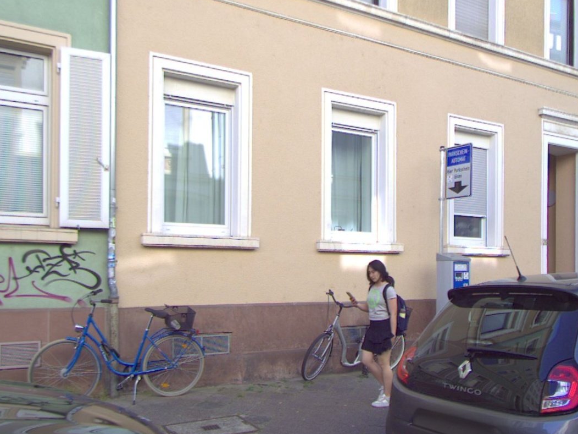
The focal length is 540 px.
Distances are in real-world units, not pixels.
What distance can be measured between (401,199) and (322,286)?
6.35ft

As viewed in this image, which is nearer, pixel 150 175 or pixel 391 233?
pixel 150 175

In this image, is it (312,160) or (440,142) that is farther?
(440,142)

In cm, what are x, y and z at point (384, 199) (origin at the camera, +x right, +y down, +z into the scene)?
(143, -25, 821)

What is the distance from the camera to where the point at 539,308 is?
129 inches

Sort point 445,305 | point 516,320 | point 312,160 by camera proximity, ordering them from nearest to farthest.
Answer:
point 445,305 → point 516,320 → point 312,160

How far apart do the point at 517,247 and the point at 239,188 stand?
5.48 m

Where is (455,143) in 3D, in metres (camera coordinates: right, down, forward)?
(2.45, -1.03, 8.10)

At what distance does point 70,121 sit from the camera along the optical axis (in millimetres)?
5902

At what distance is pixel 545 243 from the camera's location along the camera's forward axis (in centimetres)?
1154

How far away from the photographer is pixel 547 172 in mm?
11625

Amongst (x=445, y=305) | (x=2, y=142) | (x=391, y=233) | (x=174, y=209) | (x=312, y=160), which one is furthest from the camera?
(x=391, y=233)

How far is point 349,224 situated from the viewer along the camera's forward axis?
866 centimetres

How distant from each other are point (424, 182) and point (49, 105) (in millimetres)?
5469

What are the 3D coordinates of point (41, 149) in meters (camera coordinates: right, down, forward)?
(-2.72, -0.70, 5.98)

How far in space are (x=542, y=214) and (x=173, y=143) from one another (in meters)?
6.83

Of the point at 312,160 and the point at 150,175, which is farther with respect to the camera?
the point at 312,160

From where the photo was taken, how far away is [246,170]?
7.03 m

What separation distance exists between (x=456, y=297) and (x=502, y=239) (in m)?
6.06

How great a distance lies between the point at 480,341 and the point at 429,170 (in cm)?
550

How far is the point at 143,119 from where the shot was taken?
6.42 metres

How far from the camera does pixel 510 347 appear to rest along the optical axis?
3160 millimetres

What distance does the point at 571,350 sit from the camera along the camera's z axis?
2989mm
